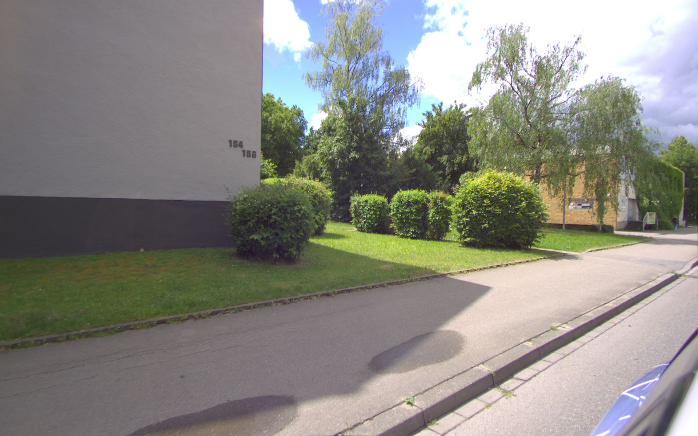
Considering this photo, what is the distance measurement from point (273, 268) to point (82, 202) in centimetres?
405

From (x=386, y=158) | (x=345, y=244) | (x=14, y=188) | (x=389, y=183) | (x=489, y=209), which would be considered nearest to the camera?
(x=14, y=188)

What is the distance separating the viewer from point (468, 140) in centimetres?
2901

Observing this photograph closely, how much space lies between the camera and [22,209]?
6613mm

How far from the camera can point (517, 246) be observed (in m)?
12.0

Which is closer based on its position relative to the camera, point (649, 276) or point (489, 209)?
point (649, 276)

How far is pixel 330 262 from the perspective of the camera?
7969mm

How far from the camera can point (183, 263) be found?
6.65 m

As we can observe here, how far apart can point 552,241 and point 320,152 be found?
53.4ft

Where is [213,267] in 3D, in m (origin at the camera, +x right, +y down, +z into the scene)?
(-2.38, 0.94, 6.57)

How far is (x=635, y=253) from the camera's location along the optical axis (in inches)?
513

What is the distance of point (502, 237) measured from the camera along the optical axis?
41.4 ft

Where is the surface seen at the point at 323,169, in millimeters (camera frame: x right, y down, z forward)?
(-1870, -3723, 31393)

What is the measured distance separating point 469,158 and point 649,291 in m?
26.8

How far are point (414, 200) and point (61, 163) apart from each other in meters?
12.2

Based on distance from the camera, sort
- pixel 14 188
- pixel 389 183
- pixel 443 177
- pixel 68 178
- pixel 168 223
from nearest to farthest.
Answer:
pixel 14 188 → pixel 68 178 → pixel 168 223 → pixel 389 183 → pixel 443 177

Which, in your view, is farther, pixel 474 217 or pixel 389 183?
pixel 389 183

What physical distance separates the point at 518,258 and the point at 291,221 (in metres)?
6.73

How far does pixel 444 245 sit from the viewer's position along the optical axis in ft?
41.9

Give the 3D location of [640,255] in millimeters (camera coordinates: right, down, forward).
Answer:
(10066, 1372, 12282)

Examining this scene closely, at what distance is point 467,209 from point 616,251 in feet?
20.2

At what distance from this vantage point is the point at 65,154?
6.97 meters

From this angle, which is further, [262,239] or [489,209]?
[489,209]
